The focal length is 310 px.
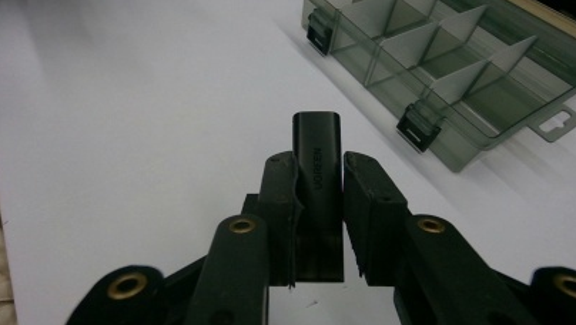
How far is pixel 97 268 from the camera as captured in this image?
0.527ft

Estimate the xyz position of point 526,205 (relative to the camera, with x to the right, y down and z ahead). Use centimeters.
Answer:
(15.8, 2.9, 20.0)

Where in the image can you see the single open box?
(448,74)

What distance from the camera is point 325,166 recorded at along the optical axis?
9.1 centimetres

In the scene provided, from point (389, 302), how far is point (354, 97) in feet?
0.493

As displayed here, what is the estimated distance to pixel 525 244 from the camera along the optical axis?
185 mm

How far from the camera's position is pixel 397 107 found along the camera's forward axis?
0.228 metres

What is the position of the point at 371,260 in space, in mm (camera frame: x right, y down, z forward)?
(20, 24, 75)

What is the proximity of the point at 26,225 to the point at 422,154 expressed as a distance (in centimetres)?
24.6

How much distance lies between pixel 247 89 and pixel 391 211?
0.192 m

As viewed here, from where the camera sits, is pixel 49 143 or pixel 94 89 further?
pixel 94 89

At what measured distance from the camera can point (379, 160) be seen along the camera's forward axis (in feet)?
0.695

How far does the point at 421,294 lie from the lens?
0.064m

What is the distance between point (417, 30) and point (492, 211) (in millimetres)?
139

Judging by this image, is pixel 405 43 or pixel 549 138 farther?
pixel 405 43

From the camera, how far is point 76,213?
176 mm

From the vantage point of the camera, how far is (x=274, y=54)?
0.267 meters

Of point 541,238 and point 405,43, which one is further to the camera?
point 405,43
